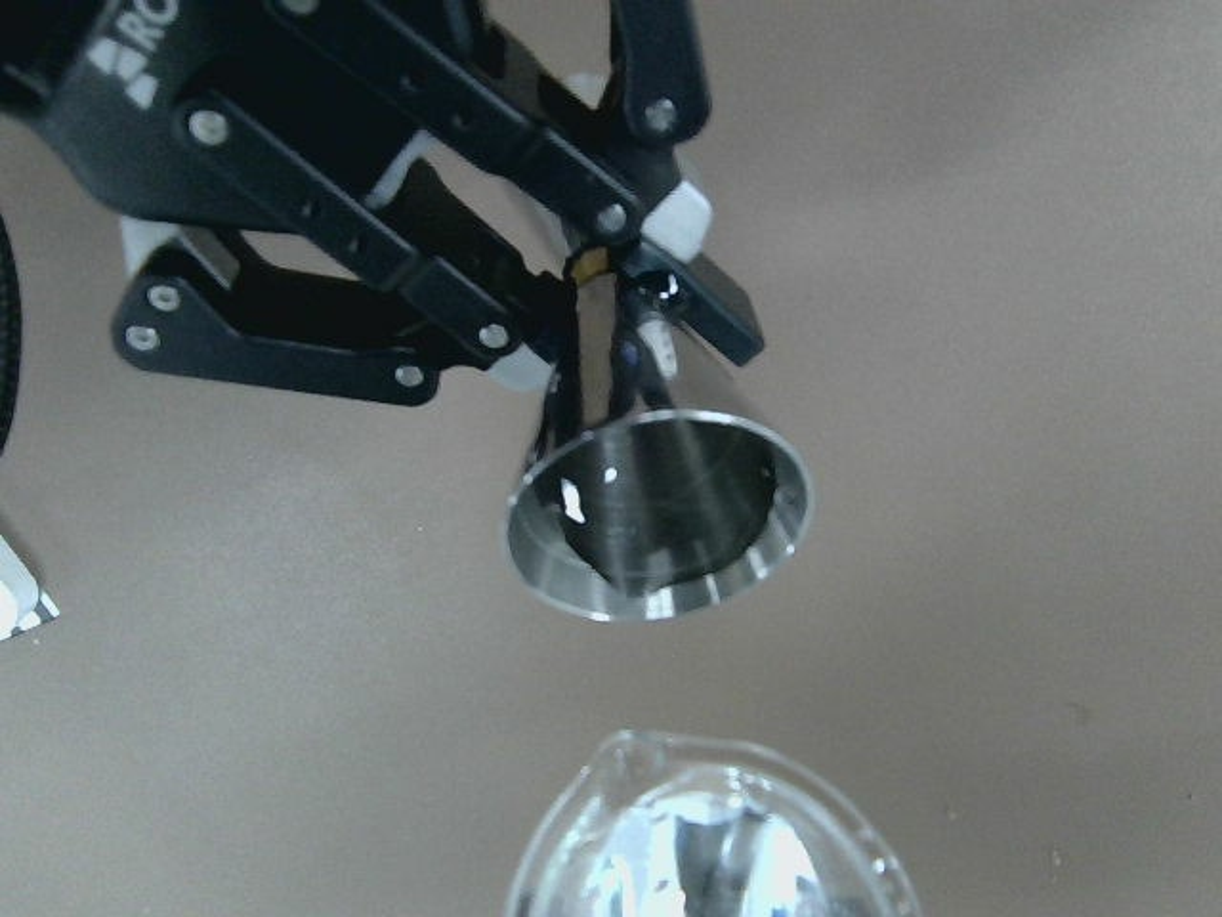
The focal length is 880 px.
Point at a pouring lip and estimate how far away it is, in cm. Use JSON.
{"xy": [676, 600], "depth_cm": 12.5}
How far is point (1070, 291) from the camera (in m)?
0.304
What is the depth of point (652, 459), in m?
0.121
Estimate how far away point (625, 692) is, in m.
0.384
